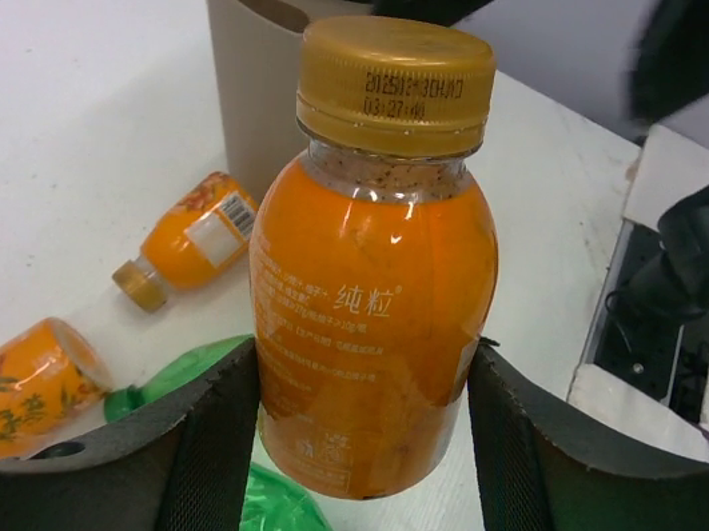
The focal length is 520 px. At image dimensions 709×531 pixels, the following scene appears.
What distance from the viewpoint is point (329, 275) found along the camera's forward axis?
0.104 meters

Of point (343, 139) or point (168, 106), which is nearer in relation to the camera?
point (343, 139)

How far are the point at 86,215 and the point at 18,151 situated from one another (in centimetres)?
9.4

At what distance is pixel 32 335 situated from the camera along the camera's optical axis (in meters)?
0.328

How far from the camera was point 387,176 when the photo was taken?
103 millimetres

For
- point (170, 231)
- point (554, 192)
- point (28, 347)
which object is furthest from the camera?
point (554, 192)

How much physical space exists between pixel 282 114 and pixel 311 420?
289mm

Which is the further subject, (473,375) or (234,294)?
(234,294)

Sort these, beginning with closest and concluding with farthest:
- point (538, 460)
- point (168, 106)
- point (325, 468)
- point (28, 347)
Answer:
point (538, 460), point (325, 468), point (28, 347), point (168, 106)

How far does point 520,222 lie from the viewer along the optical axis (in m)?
0.546

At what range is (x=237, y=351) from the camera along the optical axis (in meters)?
0.136

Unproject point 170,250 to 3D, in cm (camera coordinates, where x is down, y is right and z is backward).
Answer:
(-1.1, -13.6, -39.6)

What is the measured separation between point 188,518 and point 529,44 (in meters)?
0.731

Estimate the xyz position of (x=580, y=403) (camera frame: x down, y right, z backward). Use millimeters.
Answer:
(121, 198, -437)

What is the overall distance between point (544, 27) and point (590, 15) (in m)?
0.058

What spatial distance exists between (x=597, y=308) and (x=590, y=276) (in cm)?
3.9

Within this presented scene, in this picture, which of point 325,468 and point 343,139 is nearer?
point 343,139

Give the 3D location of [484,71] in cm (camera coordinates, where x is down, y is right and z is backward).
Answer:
(-3.6, 2.4, -9.7)

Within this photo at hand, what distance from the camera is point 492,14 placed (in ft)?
2.241

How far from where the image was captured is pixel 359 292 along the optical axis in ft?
0.339

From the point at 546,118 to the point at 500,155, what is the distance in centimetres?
11.0

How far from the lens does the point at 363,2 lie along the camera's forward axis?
11.27 inches

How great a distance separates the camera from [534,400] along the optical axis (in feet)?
0.314
